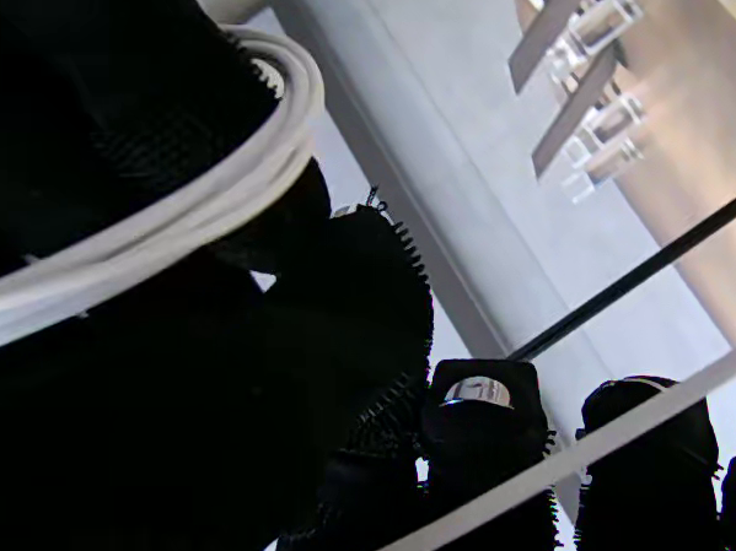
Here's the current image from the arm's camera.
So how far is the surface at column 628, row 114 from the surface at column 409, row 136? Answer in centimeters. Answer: Straight line: 19.5 cm.
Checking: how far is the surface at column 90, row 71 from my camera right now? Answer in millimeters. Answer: That's 82 mm.
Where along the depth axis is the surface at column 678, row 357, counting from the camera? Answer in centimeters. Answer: I'd estimate 47.0 cm.
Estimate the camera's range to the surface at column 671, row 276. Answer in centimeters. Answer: About 48.5 cm.
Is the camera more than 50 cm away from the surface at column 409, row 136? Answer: yes
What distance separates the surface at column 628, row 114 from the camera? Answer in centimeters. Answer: Estimated at 52.1 cm.
